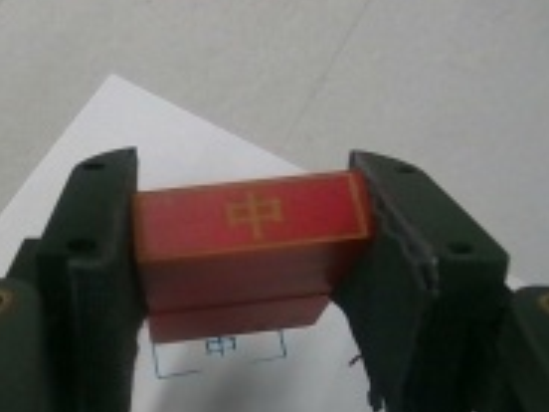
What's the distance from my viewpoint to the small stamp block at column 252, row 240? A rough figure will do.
Somewhere near 10 centimeters.
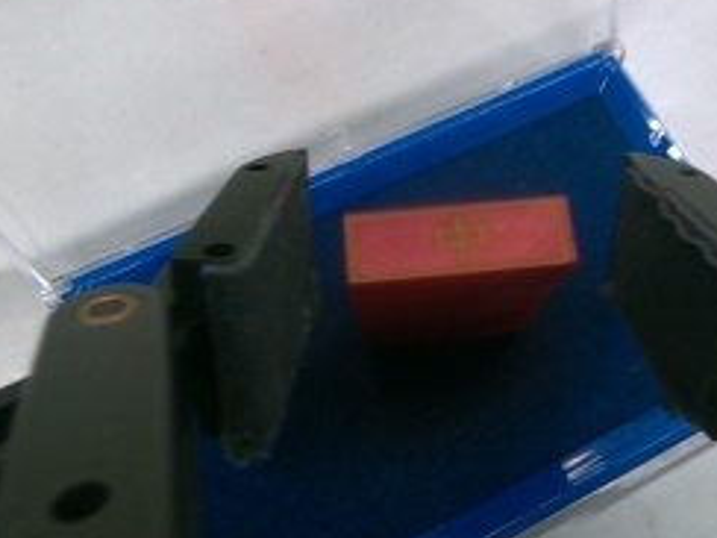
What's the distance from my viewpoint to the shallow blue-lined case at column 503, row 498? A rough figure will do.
Somewhere near 12 centimeters.
